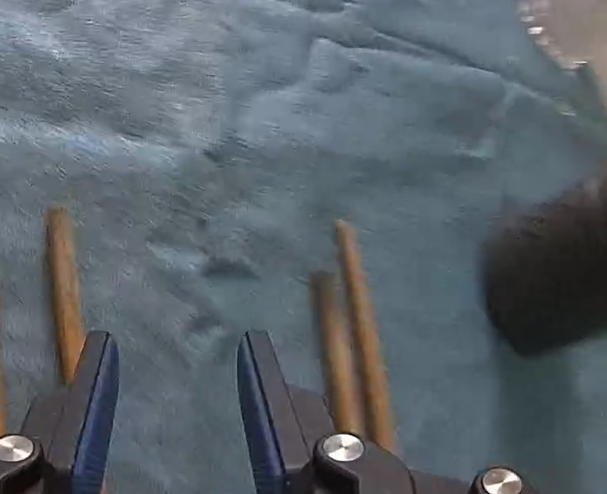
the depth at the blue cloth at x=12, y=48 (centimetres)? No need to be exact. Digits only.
17
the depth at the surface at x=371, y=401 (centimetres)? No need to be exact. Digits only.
19
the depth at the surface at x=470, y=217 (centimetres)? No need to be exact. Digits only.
26
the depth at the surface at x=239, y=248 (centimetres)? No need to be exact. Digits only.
19
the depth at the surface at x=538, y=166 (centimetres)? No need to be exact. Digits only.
32
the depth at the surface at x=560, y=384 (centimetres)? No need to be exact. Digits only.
27
